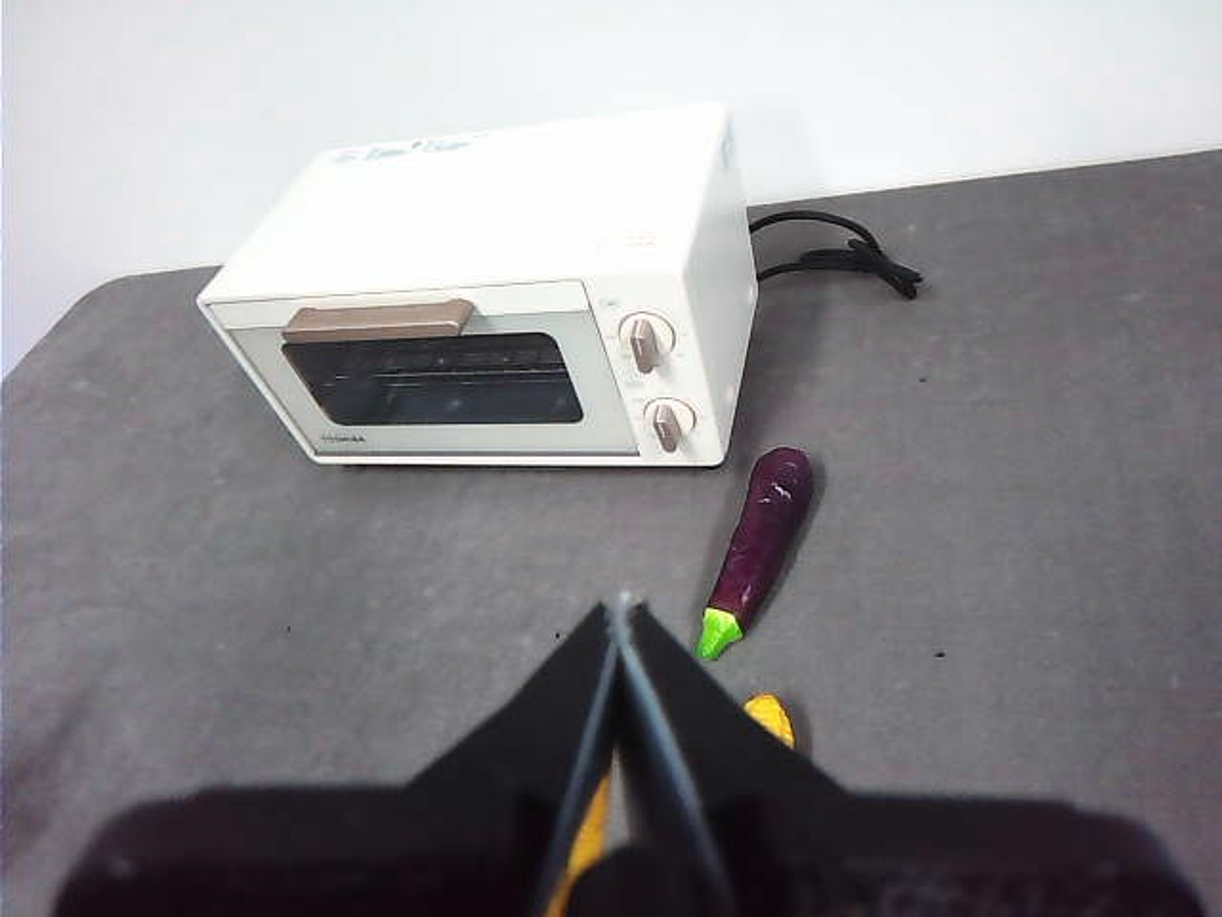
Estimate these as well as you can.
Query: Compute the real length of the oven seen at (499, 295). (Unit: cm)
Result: My estimate is 41.0 cm.
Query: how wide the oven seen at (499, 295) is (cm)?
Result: 26.1 cm wide.
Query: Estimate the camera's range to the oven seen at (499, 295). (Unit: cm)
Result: It's about 55.2 cm away.
